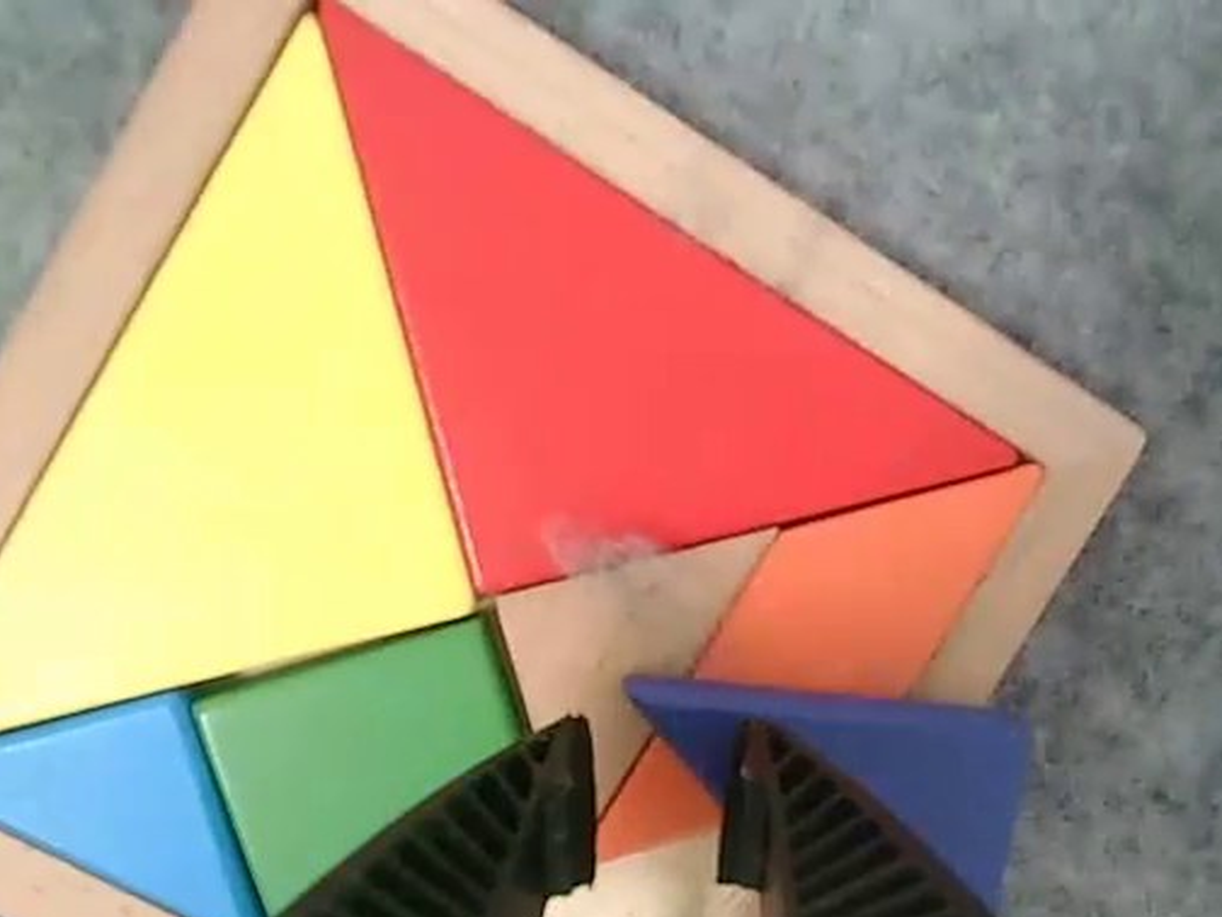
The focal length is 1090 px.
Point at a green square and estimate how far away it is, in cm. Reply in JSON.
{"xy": [355, 731], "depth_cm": 13.2}
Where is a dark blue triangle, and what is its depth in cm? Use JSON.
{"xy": [900, 755], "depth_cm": 13.5}
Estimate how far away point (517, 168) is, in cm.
12.7
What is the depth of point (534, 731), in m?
0.134
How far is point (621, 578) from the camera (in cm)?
13.3
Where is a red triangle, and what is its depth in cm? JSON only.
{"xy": [612, 340], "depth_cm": 13.0}
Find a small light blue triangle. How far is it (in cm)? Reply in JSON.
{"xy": [88, 787], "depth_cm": 13.0}
